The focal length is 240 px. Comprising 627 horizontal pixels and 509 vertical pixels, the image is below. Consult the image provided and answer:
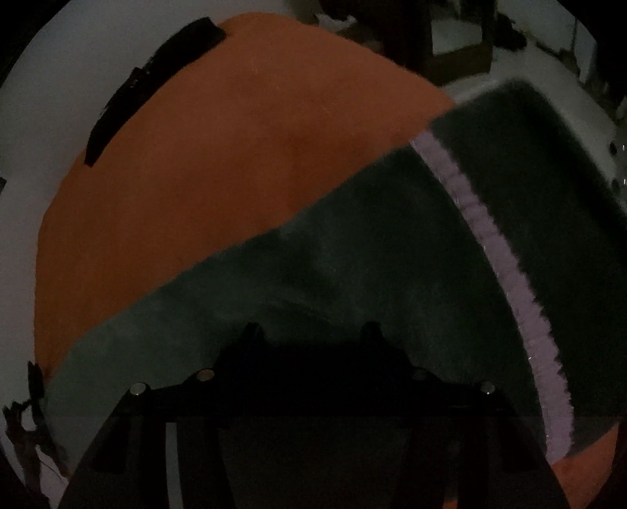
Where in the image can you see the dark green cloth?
(353, 255)

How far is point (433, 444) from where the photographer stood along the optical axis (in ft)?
0.150

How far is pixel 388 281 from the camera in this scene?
0.129 meters

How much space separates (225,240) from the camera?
0.507ft

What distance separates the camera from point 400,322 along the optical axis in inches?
4.78

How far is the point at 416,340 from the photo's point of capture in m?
0.117

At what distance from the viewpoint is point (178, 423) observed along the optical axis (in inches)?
2.09
